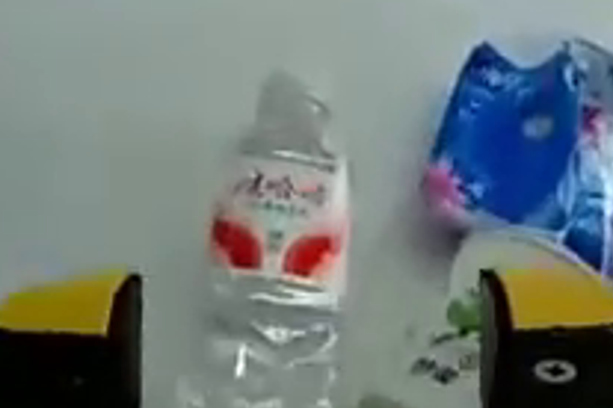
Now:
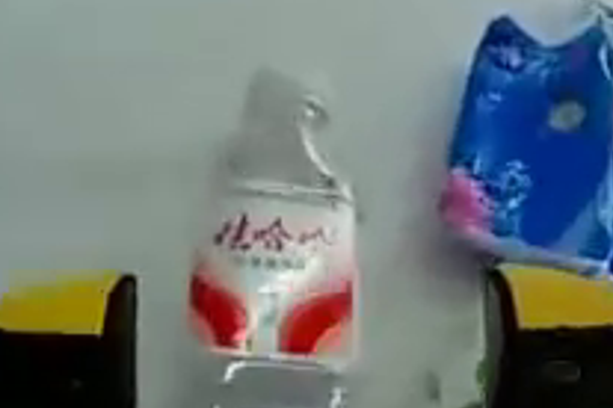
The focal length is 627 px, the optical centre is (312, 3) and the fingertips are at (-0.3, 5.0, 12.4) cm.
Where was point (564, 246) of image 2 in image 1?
[529, 224]
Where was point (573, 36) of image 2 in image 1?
[545, 60]
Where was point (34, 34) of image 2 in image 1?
[81, 44]
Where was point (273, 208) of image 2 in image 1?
[282, 165]
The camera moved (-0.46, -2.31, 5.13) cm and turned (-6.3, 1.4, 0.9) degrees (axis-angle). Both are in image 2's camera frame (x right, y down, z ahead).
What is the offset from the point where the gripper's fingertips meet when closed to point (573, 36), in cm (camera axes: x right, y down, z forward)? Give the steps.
Match in image 1: (545, 60)
Lens distortion: large, but it mostly cancels out here
Without the rotation = (545, 60) rotated by (6.3, -1.4, -0.9) degrees = (527, -13)
Disparity in y = -13 - 36 = -49 px
Pixels from centre = -13 - 3 = -16 px
Depth = (focal length * move down - pixels from centre * move ahead) / disparity = (627 * (-2.31) - (-16) * 5.13) / (-49) = (-1448.37 - (-82.08)) / (-49) = -1366.29 / (-49) = 27.9 cm
Right of the camera ≈ 12.4 cm
Down from the camera ≈ 1.6 cm
From the fingertips = (right, down, depth) - fingertips = (12.4, 1.6, 27.9) - (-0.3, 5.0, 12.4) = (12.7, -3.4, 15.5) cm
Between the fingers? no
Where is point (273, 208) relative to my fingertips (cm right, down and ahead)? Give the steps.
Match in image 1: (282, 165)
Lens distortion: small
Without the rotation = (282, 165) rotated by (6.3, -1.4, -0.9) degrees = (269, 94)
Disparity in y = 94 - 208 = -114 px
Pixels from centre = 94 - 3 = 91 px
Depth = (focal length * move down - pixels from centre * move ahead) / disparity = (627 * (-2.31) - 91 * 5.13) / (-114) = (-1448.37 - 466.83) / (-114) = -1915.2 / (-114) = 16.8 cm
Right of the camera ≈ -1.1 cm
Down from the camera ≈ 5.7 cm
From the fingertips = (right, down, depth) - fingertips = (-1.1, 5.7, 16.8) - (-0.3, 5.0, 12.4) = (-0.8, 0.7, 4.4) cm
Between the fingers? no
